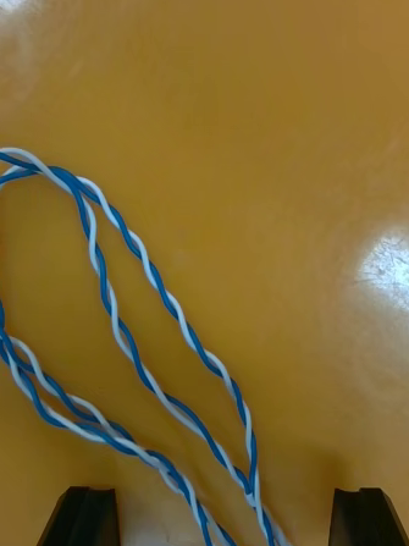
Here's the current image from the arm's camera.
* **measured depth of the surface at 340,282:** 9.8 cm
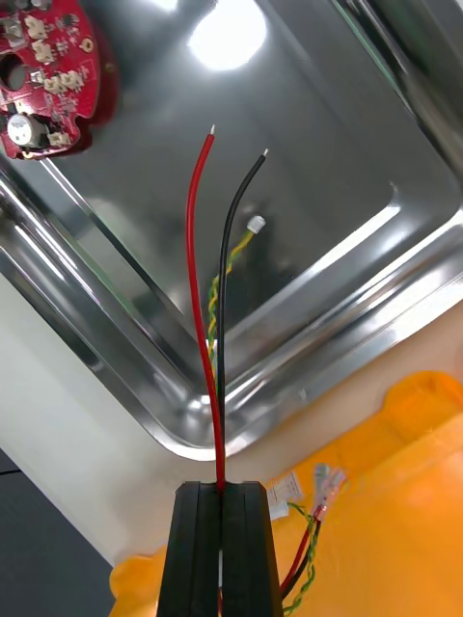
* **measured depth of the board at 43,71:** 20.4 cm
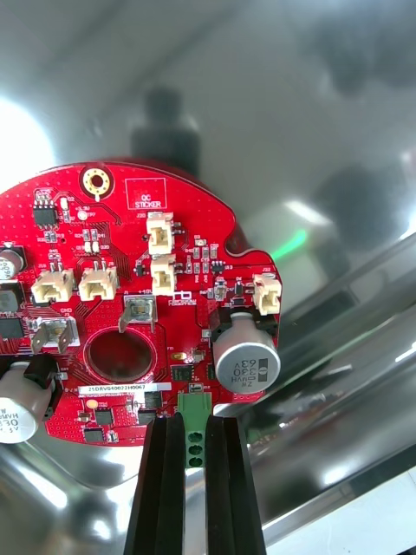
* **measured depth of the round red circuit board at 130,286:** 9.2 cm
